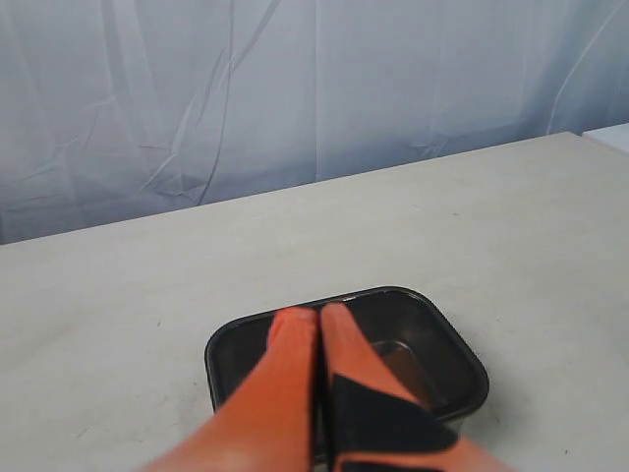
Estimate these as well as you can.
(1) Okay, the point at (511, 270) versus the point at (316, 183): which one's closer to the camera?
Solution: the point at (511, 270)
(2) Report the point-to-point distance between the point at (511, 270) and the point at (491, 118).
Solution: approximately 457 mm
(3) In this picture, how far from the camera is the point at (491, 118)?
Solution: approximately 989 mm
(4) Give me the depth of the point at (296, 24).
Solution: approximately 726 mm
